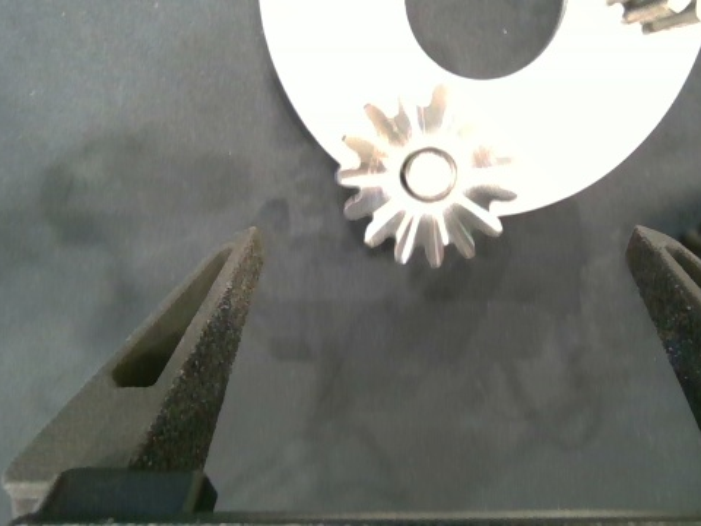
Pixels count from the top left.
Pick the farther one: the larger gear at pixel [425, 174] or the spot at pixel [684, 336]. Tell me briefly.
That's the larger gear at pixel [425, 174].
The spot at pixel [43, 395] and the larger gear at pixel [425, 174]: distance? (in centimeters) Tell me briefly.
It comes to 18.8 cm.
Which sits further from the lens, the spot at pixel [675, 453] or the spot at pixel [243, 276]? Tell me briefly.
The spot at pixel [675, 453] lies farther out.
